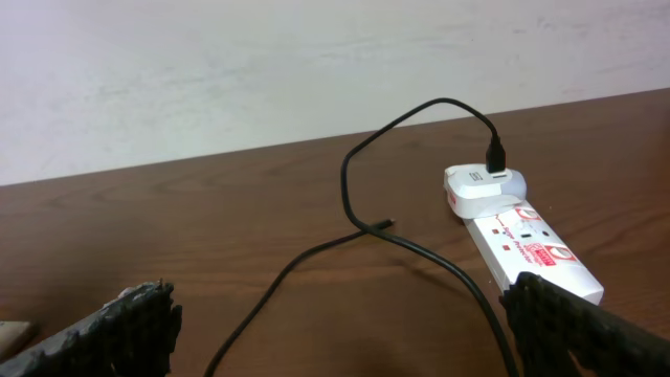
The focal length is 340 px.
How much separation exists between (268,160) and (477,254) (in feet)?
1.217

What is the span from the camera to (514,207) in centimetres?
32.0

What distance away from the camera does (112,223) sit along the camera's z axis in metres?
0.485

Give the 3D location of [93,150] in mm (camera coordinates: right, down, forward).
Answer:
(-451, -69, 638)

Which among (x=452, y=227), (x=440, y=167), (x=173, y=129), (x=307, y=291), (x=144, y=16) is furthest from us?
(x=173, y=129)

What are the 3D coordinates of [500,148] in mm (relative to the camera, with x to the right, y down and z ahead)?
(159, -36, 319)

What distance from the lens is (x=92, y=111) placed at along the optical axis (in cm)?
59.9

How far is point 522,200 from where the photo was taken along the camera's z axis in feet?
1.067

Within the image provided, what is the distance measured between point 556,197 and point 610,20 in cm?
35.0

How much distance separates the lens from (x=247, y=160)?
1.942 feet

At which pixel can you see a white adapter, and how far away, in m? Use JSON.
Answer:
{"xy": [482, 186], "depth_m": 0.318}

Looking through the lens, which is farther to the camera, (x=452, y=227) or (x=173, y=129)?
(x=173, y=129)

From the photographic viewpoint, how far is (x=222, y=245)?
0.400 meters

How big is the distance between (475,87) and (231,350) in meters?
0.531

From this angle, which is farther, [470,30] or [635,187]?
[470,30]

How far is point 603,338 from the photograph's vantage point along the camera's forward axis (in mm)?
63

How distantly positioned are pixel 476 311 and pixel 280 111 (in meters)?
0.449

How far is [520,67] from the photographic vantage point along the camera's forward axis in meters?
0.553
